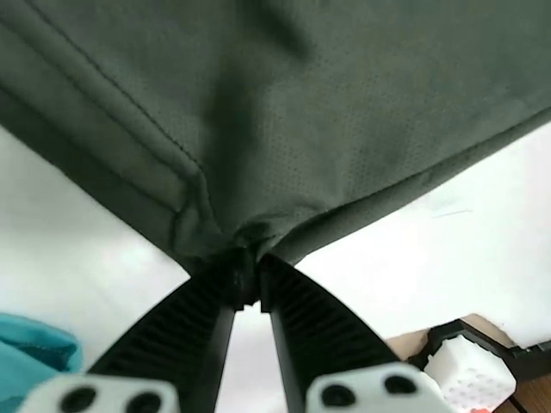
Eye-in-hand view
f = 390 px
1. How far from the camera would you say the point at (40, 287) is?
Approximately 14.0 cm
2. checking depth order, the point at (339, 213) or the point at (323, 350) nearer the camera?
The point at (323, 350)
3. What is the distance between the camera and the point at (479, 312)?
Approximately 19.5 cm
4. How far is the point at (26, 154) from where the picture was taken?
Approximately 11.0 cm
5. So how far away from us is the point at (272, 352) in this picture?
Approximately 18.5 cm
